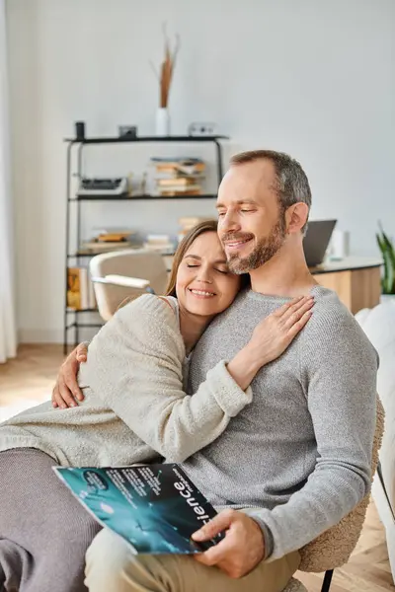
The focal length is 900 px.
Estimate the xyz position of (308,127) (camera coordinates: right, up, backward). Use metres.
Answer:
(0.78, 1.18, -6.30)

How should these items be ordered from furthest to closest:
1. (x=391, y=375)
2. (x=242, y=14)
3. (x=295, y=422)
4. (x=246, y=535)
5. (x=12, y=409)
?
1. (x=242, y=14)
2. (x=12, y=409)
3. (x=391, y=375)
4. (x=295, y=422)
5. (x=246, y=535)

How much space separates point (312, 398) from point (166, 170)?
4602 millimetres

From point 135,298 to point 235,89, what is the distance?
4.50 m

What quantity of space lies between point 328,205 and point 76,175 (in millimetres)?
1788

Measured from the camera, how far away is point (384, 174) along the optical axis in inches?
247

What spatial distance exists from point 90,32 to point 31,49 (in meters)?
0.44

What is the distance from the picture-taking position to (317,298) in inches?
67.8

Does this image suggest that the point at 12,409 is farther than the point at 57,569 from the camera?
Yes

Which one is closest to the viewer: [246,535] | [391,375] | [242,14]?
[246,535]

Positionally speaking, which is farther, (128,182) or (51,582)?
(128,182)

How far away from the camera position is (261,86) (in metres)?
6.29

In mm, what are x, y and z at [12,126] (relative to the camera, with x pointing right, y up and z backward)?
(-1323, 1210, -6418)

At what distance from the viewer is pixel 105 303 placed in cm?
436

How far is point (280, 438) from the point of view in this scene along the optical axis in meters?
1.69

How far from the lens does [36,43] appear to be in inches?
250

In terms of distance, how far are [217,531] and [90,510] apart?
207mm

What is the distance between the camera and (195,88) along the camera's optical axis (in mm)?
6340

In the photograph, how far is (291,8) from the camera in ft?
20.3

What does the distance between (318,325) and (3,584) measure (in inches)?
29.2

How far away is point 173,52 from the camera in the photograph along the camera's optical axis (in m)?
6.29

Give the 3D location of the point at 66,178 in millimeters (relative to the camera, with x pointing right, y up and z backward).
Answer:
(-937, 845, -6430)

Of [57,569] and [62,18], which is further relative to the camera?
[62,18]
